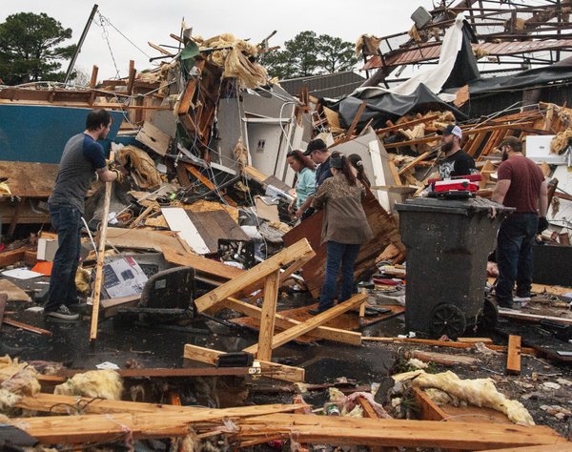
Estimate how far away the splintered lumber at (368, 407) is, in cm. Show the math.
Endpoints: (358, 397), (374, 419)
Real size ~ 16.2 cm
Apparent size = sqrt((374 - 358)**2 + (419 - 397)**2) = 27 px
Focal length ~ 620 px
Distance from the camera = focal length * real size / apparent size = 620 * 16.2 / 27 = 372.0 cm
